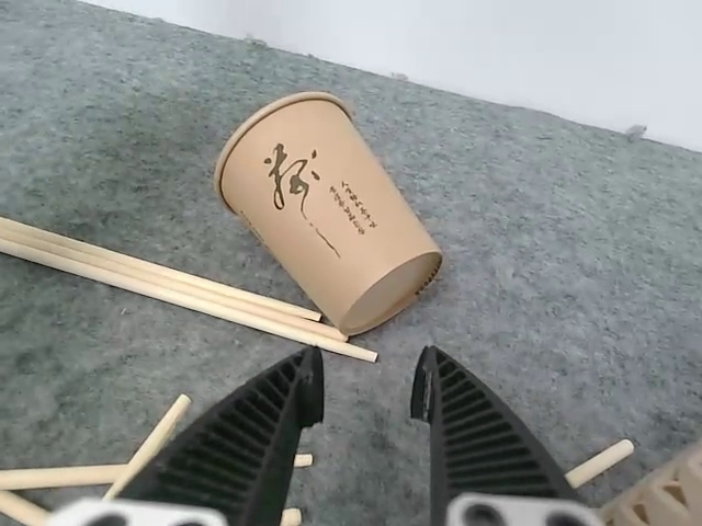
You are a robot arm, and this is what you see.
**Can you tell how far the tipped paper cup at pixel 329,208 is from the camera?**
Somewhere near 19.2 cm.

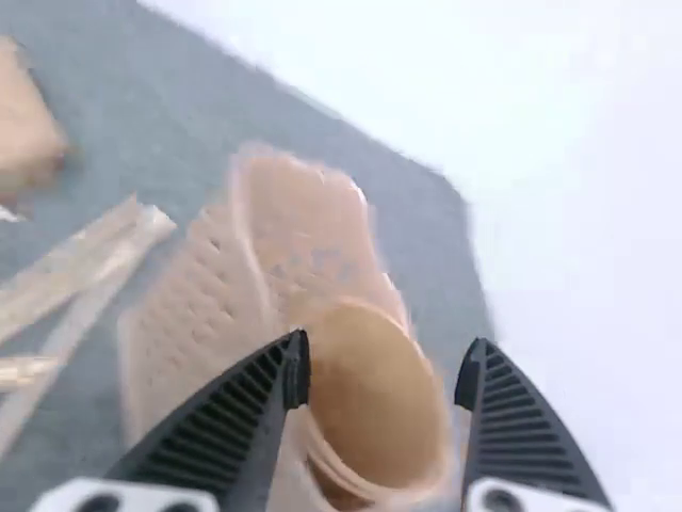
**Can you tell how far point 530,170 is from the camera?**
Somewhere near 60.5 cm.

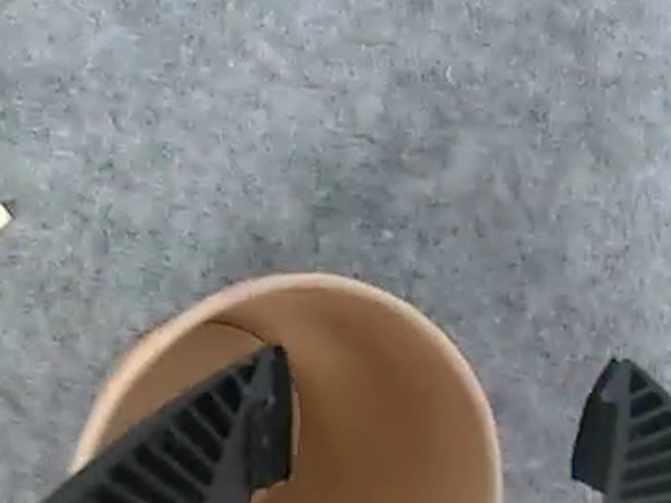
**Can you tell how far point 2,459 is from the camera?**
Somewhere near 21.2 cm.

